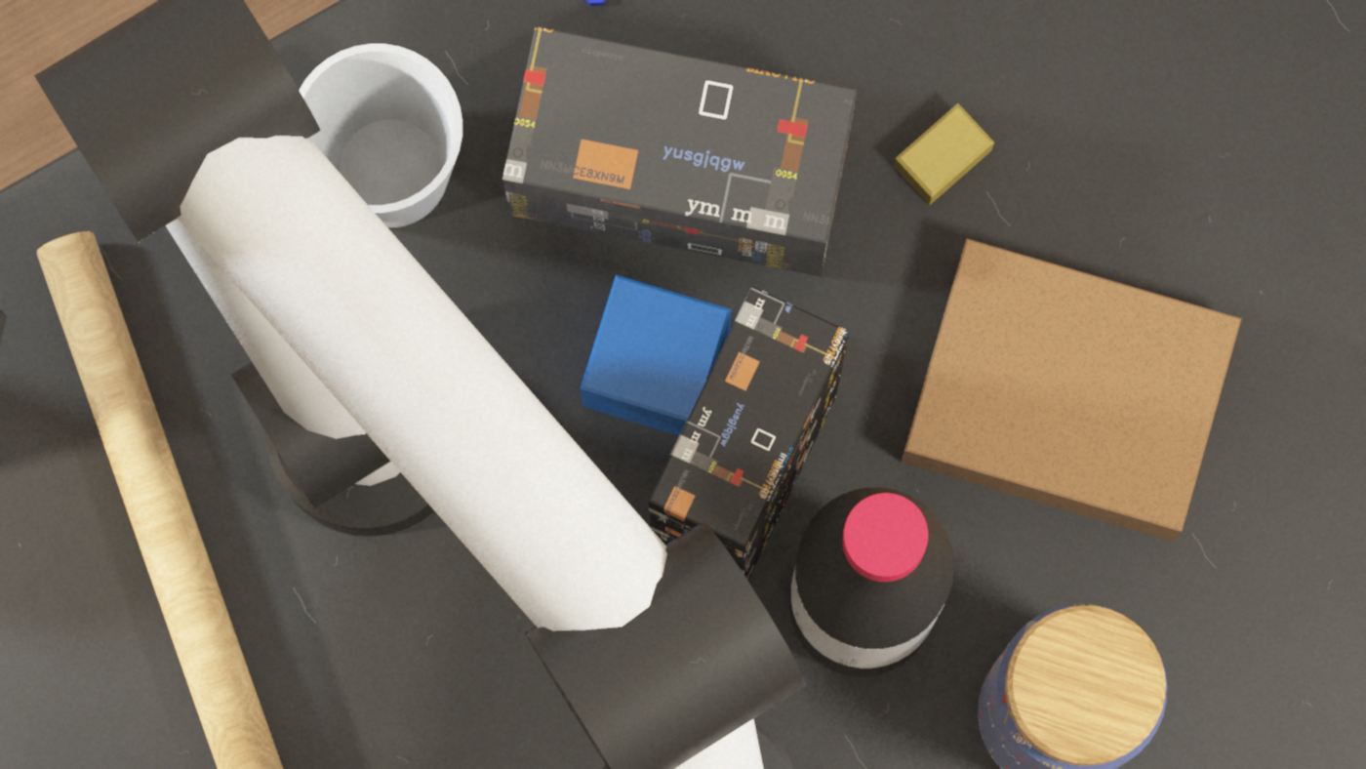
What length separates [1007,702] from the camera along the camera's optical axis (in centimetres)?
158.4

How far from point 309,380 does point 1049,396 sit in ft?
1.111

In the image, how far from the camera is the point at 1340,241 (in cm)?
174.3

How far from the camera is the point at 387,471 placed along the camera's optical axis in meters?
1.675

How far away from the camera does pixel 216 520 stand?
5.663ft

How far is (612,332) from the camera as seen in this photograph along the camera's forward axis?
1.688 m

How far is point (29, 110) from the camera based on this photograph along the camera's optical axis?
2.534 metres

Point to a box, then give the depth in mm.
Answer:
(751,427), 1569 mm

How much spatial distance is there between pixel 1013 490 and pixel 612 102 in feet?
0.755

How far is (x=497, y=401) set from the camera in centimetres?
130.5

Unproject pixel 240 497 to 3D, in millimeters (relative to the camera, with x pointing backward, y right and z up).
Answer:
(-1728, -184, -47)

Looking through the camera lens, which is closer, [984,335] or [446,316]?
[446,316]

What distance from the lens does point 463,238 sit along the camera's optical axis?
1.745 meters

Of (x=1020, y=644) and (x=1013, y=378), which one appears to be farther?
(x=1013, y=378)

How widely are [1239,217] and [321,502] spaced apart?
0.414m

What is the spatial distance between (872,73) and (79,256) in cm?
34.0

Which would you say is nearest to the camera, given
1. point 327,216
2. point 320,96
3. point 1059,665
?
point 327,216

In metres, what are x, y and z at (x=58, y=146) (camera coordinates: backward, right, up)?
(-2.531, -0.380, 0.145)
